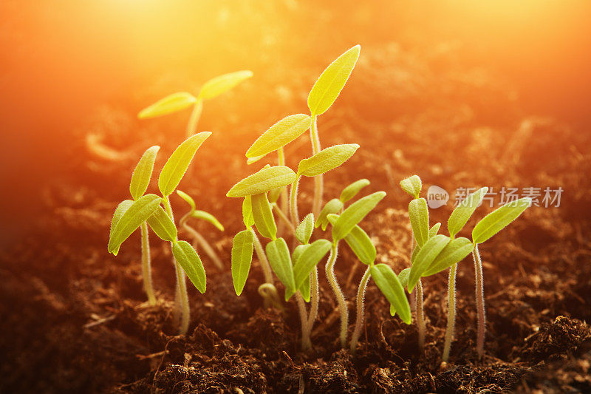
(1) Next: overall length of the tiny new sprout at <163, 219>. In m, please.
Solution: 0.051m
(2) gripper aperture needed for the hairy stem at <479, 303>? In m, please.
Solution: 0.002m
(3) To pick up the green leaf at <332, 81>, how wide is it across? In m, please.
Solution: 0.007m
(4) How long is the hairy stem at <479, 303>, measured along its longest visible side? In m, please.
Solution: 0.034m
